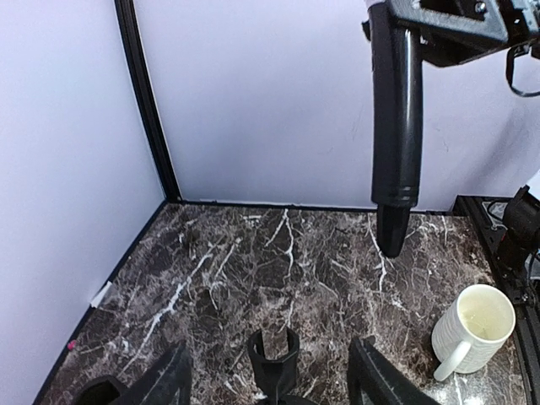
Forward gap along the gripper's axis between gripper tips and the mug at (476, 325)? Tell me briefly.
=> 15.9 centimeters ahead.
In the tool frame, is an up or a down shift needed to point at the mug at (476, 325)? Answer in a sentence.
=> For pointing at the mug at (476, 325), the required vertical shift in the tool frame is down.
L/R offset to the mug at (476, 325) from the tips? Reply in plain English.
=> 31.1 centimeters to the right to line up with the mug at (476, 325).
